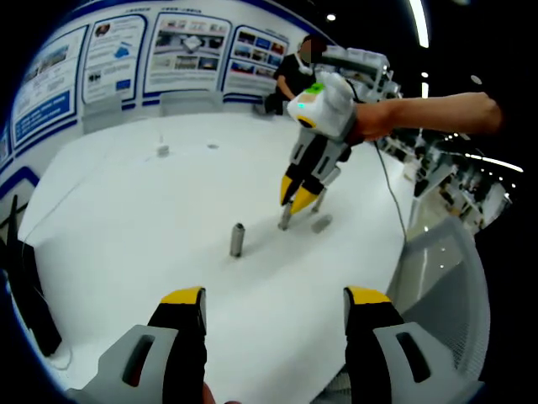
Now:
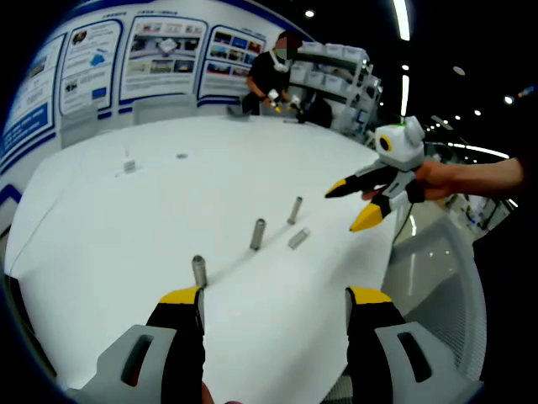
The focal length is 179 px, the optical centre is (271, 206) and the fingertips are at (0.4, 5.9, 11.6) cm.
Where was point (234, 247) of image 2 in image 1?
[263, 226]
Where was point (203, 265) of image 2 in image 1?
[242, 233]
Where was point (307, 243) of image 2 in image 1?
[329, 229]
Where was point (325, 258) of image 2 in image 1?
[345, 244]
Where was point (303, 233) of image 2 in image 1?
[326, 220]
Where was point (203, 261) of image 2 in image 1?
[243, 229]
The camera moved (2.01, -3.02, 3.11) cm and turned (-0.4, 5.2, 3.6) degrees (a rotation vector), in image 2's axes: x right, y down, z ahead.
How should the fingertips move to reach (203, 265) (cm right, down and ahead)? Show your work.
Same point in image 1: (242, 233)
Lens distortion: too large to triangulate
Depth by eye: about 17.6 cm
Right of the camera: about -7.4 cm
Down from the camera: about 6.4 cm
Offset = (right, down, depth) - fingertips = (-7.4, 6.4, 17.6) - (0.4, 5.9, 11.6) = (-7.8, 0.5, 6.0) cm
Is that point where the fingertips would close? no
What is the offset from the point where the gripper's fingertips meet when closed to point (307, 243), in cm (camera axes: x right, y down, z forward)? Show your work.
Same point in image 1: (329, 229)
Lens distortion: small
Without the rotation = (329, 229) rotated by (0.4, -5.2, -3.6) degrees = (313, 224)
Parallax in y = 224 - 243 = -19 px
Pixels from centre = 224 - 206 = 18 px
Depth = (focal length * move down - pixels from centre * move ahead) / parallax = (179 * (-3.02) - 18 * 3.11) / (-19) = (-540.58 - 55.98) / (-19) = -596.56 / (-19) = 31.4 cm
Right of the camera: about 6.4 cm
Down from the camera: about 6.7 cm
Offset = (right, down, depth) - fingertips = (6.4, 6.7, 31.4) - (0.4, 5.9, 11.6) = (6.0, 0.8, 19.8) cm
Is that point where the fingertips would close? no
